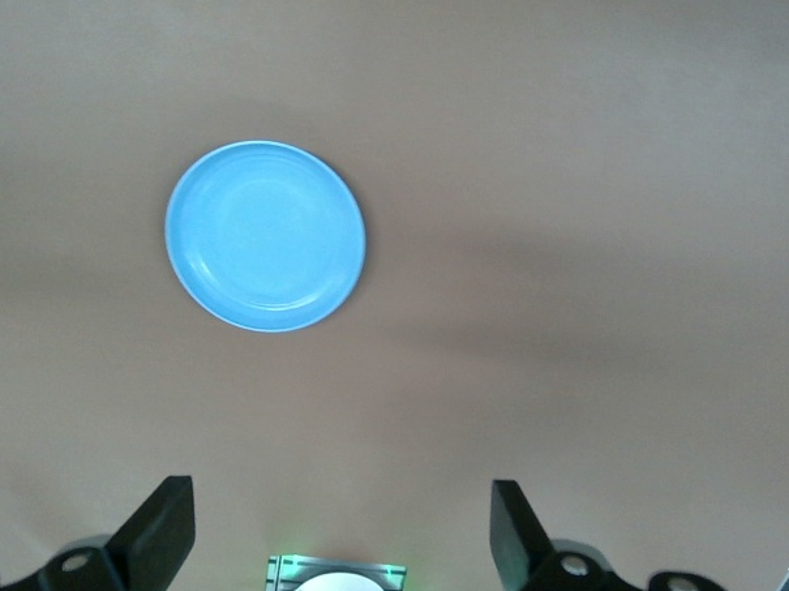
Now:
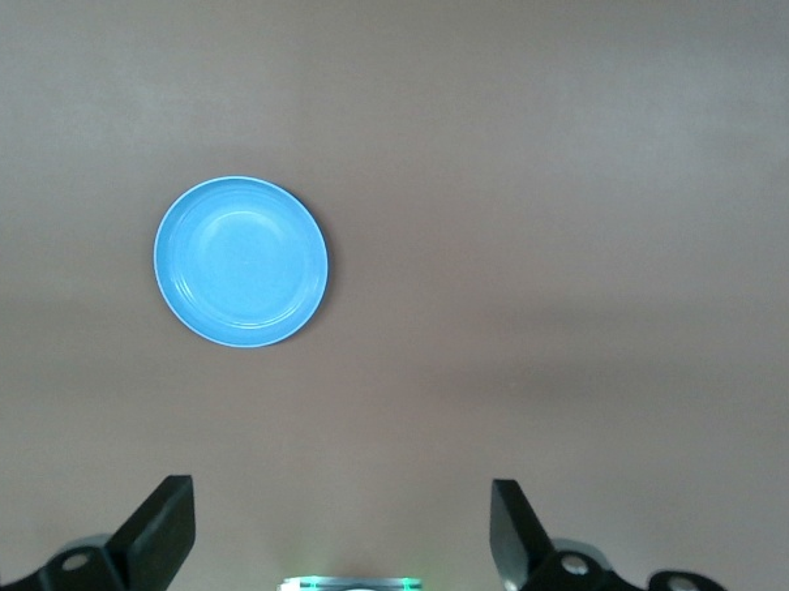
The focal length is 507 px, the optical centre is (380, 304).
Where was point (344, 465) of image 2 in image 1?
[348, 455]
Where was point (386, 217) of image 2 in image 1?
[433, 208]
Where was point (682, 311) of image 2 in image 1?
[719, 343]
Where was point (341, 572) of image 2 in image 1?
[327, 553]
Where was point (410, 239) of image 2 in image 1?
[455, 235]
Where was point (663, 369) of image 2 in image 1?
[685, 398]
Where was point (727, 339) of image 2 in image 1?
[755, 376]
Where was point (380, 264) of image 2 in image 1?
[418, 257]
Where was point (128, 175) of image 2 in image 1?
[143, 120]
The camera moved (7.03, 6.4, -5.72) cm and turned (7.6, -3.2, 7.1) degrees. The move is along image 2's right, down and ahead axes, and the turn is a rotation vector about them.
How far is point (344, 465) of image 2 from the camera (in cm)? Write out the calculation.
In image 1: (348, 455)
Lens distortion: small
Without the rotation = (348, 455) rotated by (-7.6, 3.2, -7.1) degrees = (400, 533)
Parallax in y = 533 - 465 = 68 px
Pixels from centre = 533 - 304 = 229 px
Depth = (focal length × move down - pixels from centre × move ahead) / parallax = (507 × 6.4 - 229 × (-5.72)) / 68 = (3244.8 - (-1309.88)) / 68 = 4554.68 / 68 = 67.0 cm
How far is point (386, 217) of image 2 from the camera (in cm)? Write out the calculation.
In image 1: (433, 208)
Lens distortion: small
Without the rotation = (433, 208) rotated by (-7.6, 3.2, -7.1) degrees = (453, 268)
Parallax in x = 453 - 386 = 67 px
Pixels from centre = 453 - 380 = 73 px
Depth = (focal length × move right - pixels from centre × move ahead) / parallax = (507 × 7.03 - 73 × (-5.72)) / 67 = (3564.21 - (-417.56)) / 67 = 3981.77 / 67 = 59.4 cm
